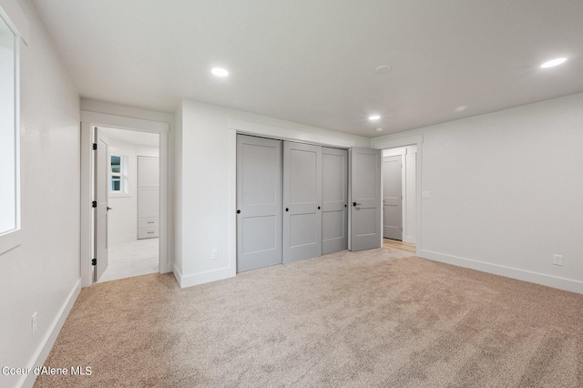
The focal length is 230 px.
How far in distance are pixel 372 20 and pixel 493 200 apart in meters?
3.32

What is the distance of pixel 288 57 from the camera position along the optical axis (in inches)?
80.6

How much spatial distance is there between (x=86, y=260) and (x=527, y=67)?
5.30m

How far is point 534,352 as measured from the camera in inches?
68.6

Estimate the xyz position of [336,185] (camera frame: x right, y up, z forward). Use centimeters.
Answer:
(90, 17, 468)

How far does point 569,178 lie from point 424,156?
5.79 ft

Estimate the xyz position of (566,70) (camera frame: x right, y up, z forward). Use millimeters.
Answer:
(2626, 1180, 2229)

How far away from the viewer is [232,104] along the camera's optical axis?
3.14 meters

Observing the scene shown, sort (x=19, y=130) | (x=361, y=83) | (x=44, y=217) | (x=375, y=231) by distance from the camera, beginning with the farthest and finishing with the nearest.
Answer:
1. (x=375, y=231)
2. (x=361, y=83)
3. (x=44, y=217)
4. (x=19, y=130)

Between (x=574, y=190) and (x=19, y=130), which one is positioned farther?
(x=574, y=190)

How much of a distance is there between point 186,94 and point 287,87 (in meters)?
1.24

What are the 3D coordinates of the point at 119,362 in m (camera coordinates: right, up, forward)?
(-1.21, -1.18, 1.64)

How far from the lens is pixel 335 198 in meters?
4.66

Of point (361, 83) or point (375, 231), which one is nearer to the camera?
point (361, 83)

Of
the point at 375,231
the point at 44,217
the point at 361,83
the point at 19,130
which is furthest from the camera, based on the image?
the point at 375,231

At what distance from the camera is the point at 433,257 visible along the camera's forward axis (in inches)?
161

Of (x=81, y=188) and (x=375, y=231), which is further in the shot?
(x=375, y=231)

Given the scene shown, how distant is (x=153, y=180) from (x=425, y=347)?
643cm

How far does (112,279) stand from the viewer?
3227 millimetres

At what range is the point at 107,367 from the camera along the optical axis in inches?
62.5

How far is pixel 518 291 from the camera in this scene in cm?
283

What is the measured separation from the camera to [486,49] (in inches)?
74.6

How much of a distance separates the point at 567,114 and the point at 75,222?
6025 mm
